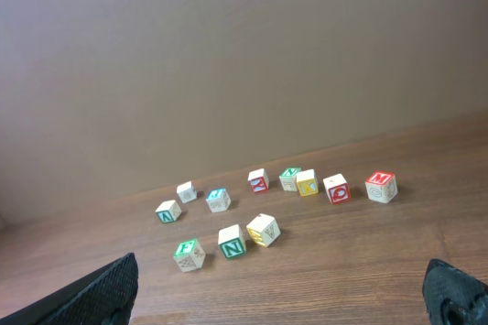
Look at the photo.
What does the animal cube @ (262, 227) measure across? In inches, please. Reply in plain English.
About 1.6 inches, judging by the image.
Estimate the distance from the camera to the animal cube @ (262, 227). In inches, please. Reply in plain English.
Roughly 15.8 inches.
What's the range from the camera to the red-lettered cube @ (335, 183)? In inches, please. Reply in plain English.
It's 17.2 inches away.
